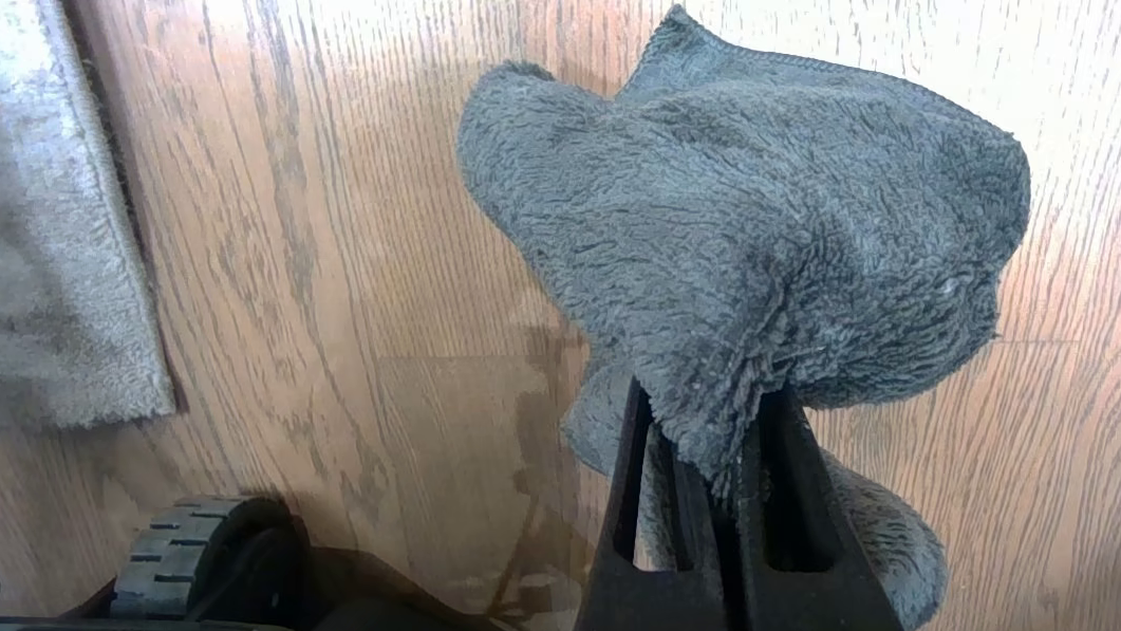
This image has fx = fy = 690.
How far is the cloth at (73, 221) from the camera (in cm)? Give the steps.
Physical size ≈ 26.6 cm
Edge pixels: (73, 43), (73, 426)
Apparent size = 426 - 43 = 383 px
Depth = focal length · physical size / apparent size = 690 · 26.6 / 383 = 47.9 cm
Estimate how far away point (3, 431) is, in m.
0.530
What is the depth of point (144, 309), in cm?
48.7
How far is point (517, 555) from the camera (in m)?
0.551
